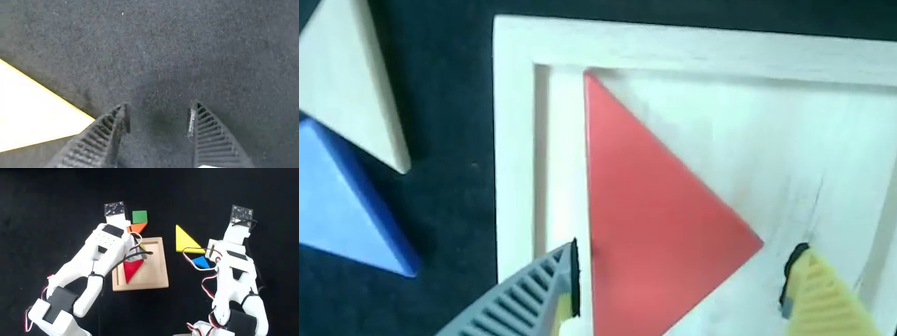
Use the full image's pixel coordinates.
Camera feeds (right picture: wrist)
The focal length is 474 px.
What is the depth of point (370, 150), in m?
0.12
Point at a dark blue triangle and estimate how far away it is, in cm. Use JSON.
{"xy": [335, 202], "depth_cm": 12.2}
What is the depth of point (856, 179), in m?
0.14
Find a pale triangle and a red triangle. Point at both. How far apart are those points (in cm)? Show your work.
Pale triangle: at (339, 65), depth ≈ 11.2 cm
Red triangle: at (648, 243), depth ≈ 12.9 cm
Gap in the image plane ≈ 8.6 cm
Depth gap = 12.9 − 11.2 = 1.7 cm
Straight-line distance = √(gap in the image plane² + depth gap²) = √(8.6² + 1.7²) = 8.8 cm
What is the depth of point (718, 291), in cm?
14.5
